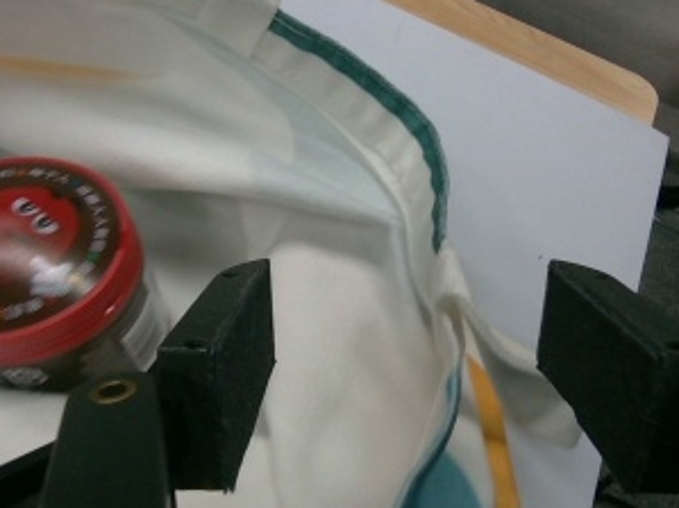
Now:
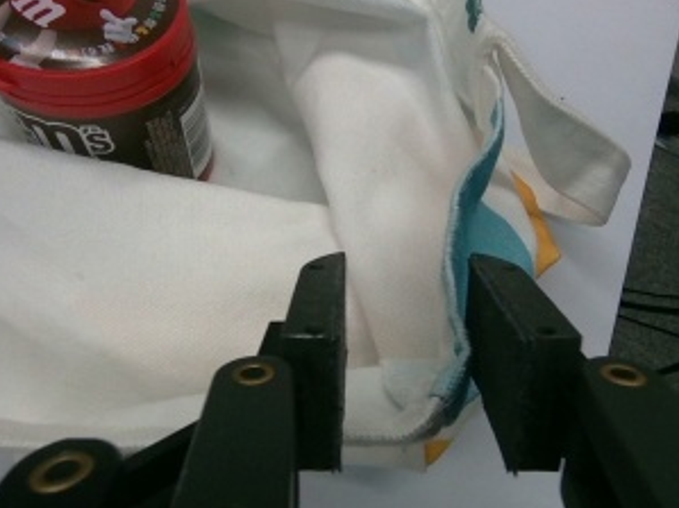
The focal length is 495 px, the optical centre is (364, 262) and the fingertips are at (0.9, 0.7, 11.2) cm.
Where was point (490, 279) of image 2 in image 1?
out of view
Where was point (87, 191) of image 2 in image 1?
[4, 441]
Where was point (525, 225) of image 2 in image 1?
[482, 468]
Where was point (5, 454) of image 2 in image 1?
out of view
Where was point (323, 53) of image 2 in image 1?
[285, 241]
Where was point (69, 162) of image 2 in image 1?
out of view
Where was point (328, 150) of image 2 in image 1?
[278, 376]
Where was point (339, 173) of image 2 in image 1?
[286, 407]
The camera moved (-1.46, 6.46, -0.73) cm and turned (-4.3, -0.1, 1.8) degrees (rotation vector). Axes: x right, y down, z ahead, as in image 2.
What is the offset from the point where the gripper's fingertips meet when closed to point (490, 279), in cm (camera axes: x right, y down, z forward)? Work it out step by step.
Same point in image 1: out of view, so can't triangulate
Depth by eye ≈ 9.4 cm
Right of the camera = (x − centre x) × depth / focal length = (490 − 364) × 9.4 / 495 = 2.4 cm
Down from the camera = (y − centre y) × depth / focal length = (279 − 262) × 9.4 / 495 = 0.3 cm
Offset = (right, down, depth) − fingertips = (2.4, 0.3, 9.4) − (0.9, 0.7, 11.2) = (1.5, -0.4, -1.8) cm
If I closed now, would that point be between the fingertips? yes
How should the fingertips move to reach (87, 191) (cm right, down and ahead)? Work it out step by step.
Same point in image 1: (4, 441)
Lens distortion: small
With the camera's turn undone = (4, 441) rotated by (4.3, 0.1, -1.8) degrees = (19, 411)
Parallax in y = 411 − 191 = 220 px
Pixels from centre = 411 − 262 = 149 px
Depth = (focal length × move down − pixels from centre × move ahead) / parallax = (495 × 6.46 − 149 × (-0.73)) / 220 = (3197.7 − (-108.77)) / 220 = 3306.47 / 220 = 15.0 cm
Right of the camera = (x − centre x) × depth / focal length = (87 − 364) × 15.0 / 495 = -8.4 cm
Down from the camera = (y − centre y) × depth / focal length = (191 − 262) × 15.0 / 495 = -2.2 cm
Offset = (right, down, depth) − fingertips = (-8.4, -2.2, 15.0) − (0.9, 0.7, 11.2) = (-9.3, -2.9, 3.8) cm
If I closed now, would that point be between the fingertips? no
